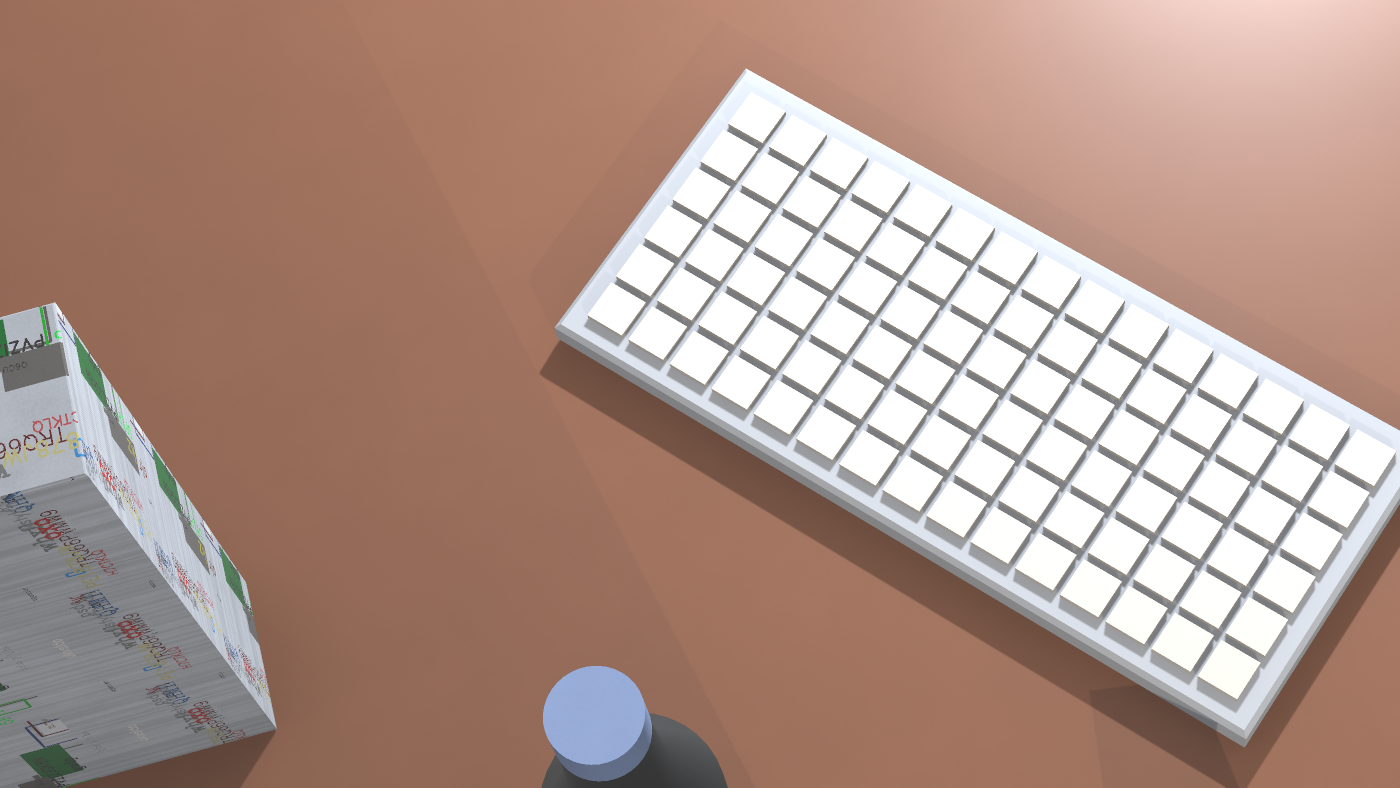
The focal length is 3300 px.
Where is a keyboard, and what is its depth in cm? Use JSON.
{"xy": [995, 402], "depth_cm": 121.7}
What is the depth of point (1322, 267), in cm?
124.1
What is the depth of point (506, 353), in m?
1.262
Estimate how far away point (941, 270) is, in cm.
123.8
